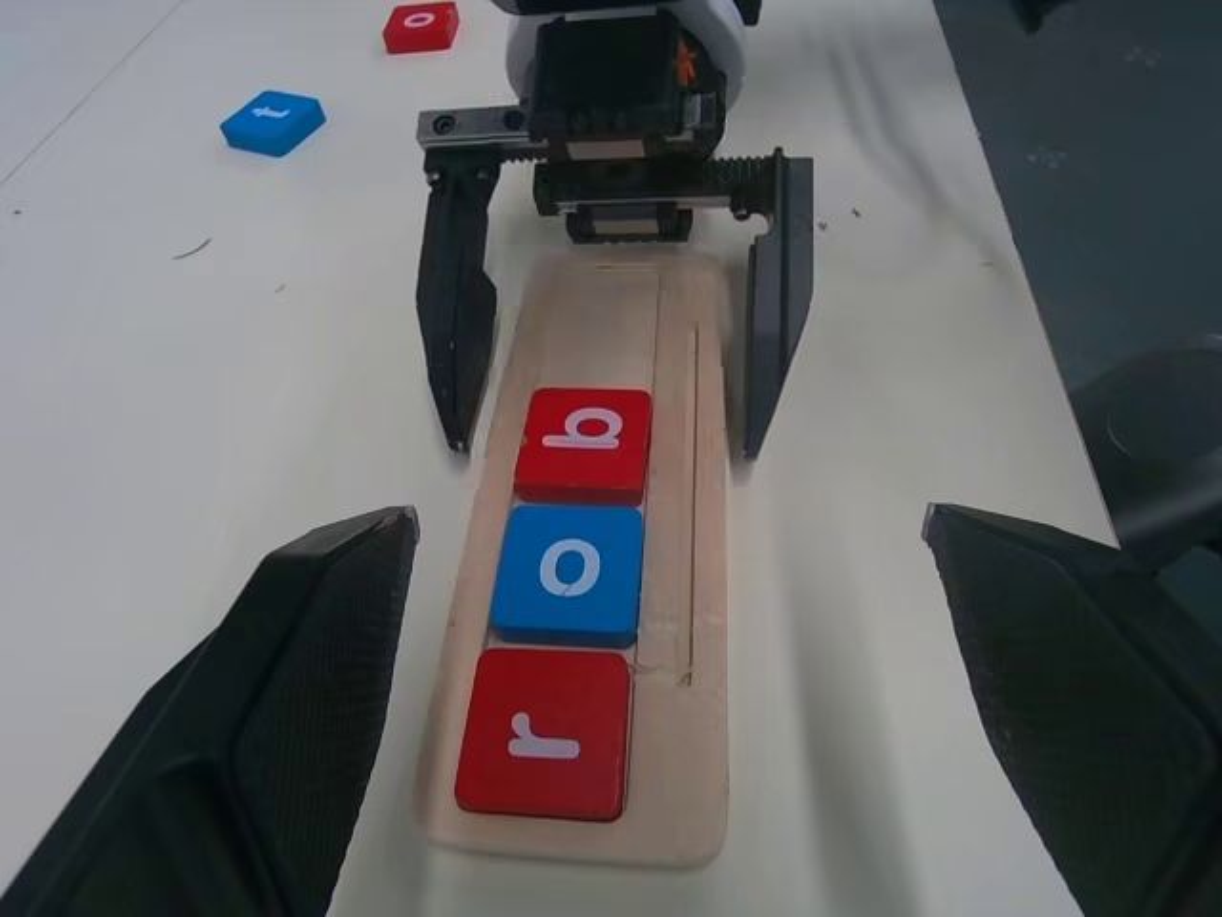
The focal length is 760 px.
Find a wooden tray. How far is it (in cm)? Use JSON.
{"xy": [613, 319], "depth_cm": 21.9}
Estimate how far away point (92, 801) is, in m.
0.056
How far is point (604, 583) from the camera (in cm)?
16.3
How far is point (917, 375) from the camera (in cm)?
21.7
